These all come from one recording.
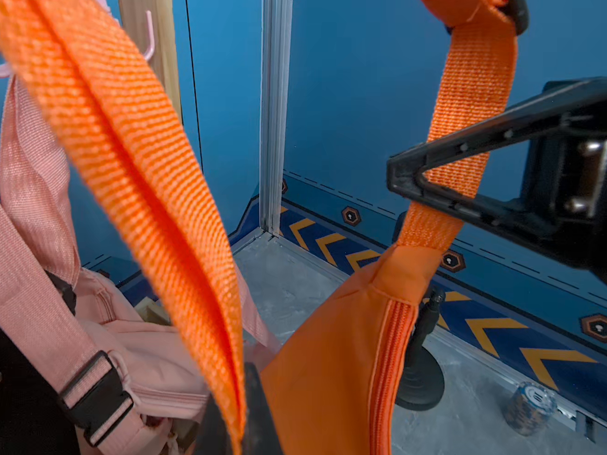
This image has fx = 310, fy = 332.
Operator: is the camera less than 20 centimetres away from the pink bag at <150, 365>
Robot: No.
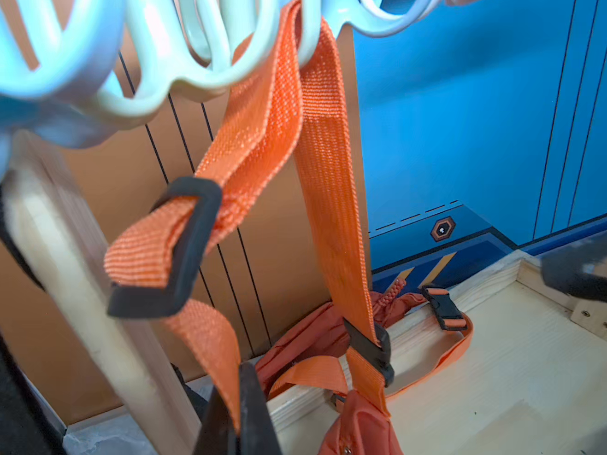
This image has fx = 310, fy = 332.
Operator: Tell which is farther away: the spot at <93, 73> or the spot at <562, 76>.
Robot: spot at <562, 76>
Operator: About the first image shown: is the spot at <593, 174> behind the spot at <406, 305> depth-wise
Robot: No.
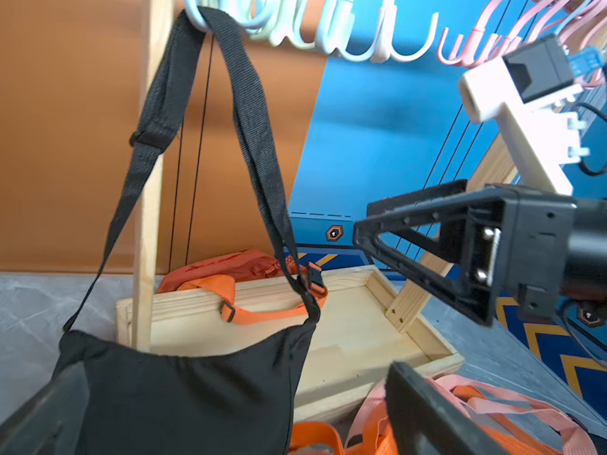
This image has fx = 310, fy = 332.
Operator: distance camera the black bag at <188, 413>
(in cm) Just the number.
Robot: 31.9
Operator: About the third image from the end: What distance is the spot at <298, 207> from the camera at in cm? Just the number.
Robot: 80.3
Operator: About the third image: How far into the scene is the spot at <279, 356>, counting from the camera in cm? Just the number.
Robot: 33.5
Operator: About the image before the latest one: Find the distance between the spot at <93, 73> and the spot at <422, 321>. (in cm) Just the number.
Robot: 52.5
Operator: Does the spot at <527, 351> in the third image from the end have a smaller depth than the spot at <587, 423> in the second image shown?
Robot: No.
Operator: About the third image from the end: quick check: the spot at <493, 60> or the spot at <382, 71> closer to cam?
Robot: spot at <493, 60>
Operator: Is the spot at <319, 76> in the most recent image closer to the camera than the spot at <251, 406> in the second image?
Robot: No.
